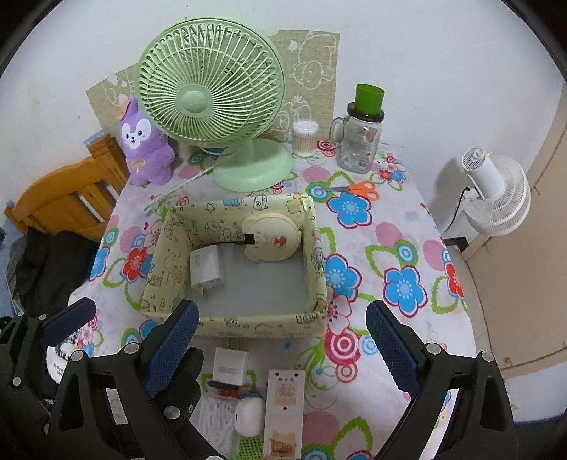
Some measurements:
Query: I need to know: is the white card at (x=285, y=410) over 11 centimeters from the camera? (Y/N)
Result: Y
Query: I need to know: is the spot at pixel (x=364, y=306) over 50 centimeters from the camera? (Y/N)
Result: N
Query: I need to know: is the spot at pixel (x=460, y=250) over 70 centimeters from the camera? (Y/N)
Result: Y
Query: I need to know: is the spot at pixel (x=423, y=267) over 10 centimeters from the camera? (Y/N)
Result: Y
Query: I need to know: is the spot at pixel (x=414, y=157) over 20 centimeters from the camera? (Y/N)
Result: Y
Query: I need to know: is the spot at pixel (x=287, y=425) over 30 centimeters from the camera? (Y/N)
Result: N
